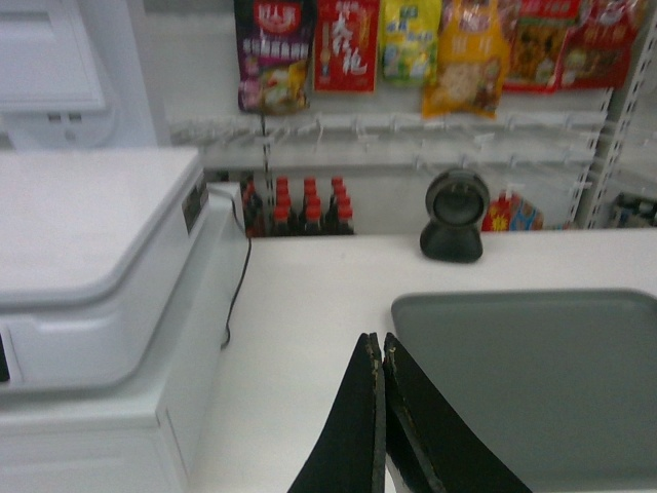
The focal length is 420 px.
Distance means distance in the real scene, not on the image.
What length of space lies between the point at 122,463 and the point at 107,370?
0.234ft

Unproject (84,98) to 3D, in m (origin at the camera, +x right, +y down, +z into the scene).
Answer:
(-0.287, -0.179, 0.471)

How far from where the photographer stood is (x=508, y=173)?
112.1 cm

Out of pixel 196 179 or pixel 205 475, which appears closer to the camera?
pixel 205 475

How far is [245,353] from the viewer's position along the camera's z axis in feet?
1.51

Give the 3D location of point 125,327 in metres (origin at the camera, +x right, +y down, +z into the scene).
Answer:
(-0.129, 0.044, 0.254)

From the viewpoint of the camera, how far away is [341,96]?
0.99m

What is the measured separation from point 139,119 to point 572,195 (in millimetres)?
1122

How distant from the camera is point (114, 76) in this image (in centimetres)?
48.4

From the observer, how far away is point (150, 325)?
28.9 cm

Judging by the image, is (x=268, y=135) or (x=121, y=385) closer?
(x=121, y=385)

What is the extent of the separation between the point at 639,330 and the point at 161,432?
1.704 feet

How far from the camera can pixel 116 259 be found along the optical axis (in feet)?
0.84

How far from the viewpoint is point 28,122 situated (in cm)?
49.7

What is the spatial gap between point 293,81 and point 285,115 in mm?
91

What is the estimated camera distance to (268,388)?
41.8 cm

